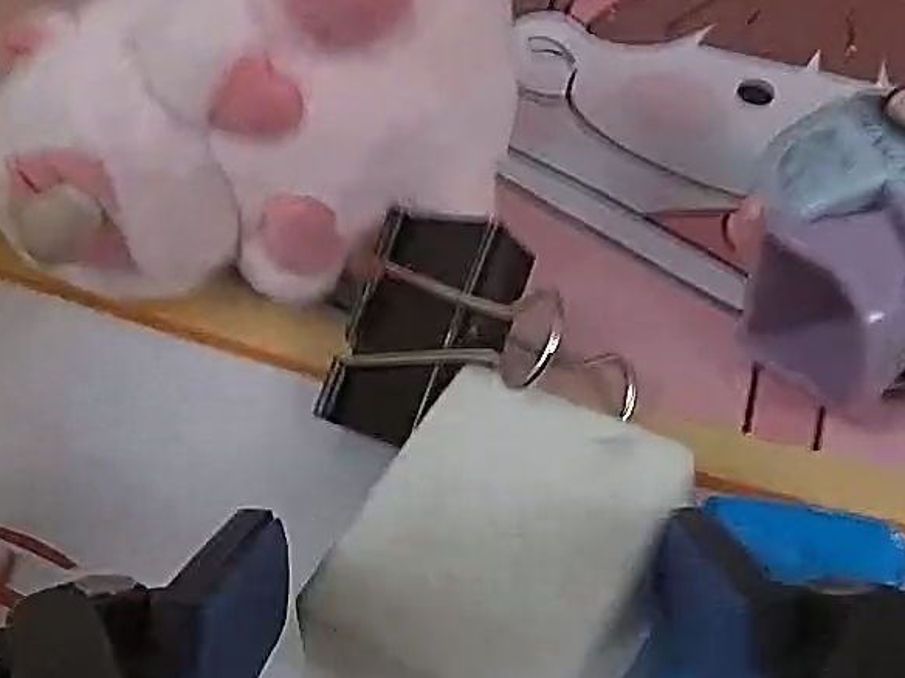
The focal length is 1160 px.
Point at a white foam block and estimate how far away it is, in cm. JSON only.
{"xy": [493, 596], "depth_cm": 14.2}
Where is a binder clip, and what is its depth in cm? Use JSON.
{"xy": [425, 324], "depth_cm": 19.3}
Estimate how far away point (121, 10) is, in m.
0.201
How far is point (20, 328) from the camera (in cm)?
22.1
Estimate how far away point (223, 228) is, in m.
0.203
